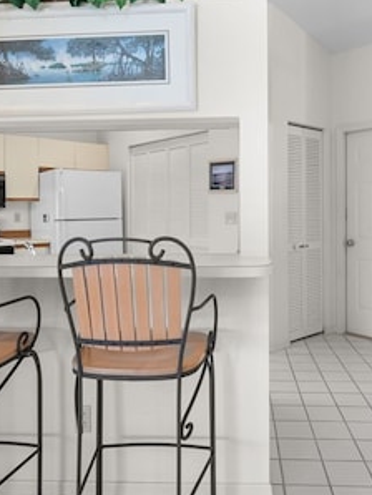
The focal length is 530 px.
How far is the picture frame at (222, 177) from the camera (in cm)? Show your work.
Endpoints: (222, 161), (222, 191)
True size: about 25.0 cm
Size in pixels = 191 - 161 = 30 px
Distance from the camera = focal length * true size / size in pixels = 530 * 25.0 / 30 = 441.7 cm
